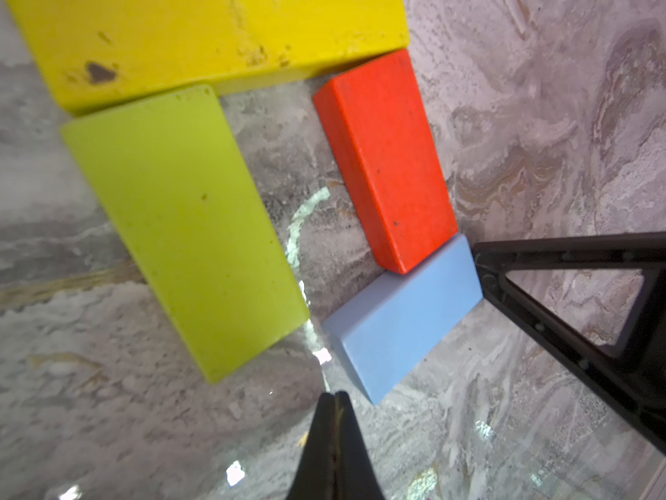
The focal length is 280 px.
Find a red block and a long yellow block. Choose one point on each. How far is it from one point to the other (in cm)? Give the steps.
Red block: pixel (369, 105), depth ≈ 8.0 cm
Long yellow block: pixel (114, 51), depth ≈ 5.4 cm
Offset across the image ≈ 5.3 cm
Depth offset = 8.0 − 5.4 = 2.6 cm
Total distance = √(offset across the image² + depth offset²) = √(5.3² + 2.6²) = 5.9 cm
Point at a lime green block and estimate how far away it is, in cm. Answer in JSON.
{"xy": [155, 151], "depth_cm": 5.9}
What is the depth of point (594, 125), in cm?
16.9
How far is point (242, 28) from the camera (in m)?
0.06
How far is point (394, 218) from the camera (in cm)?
8.9
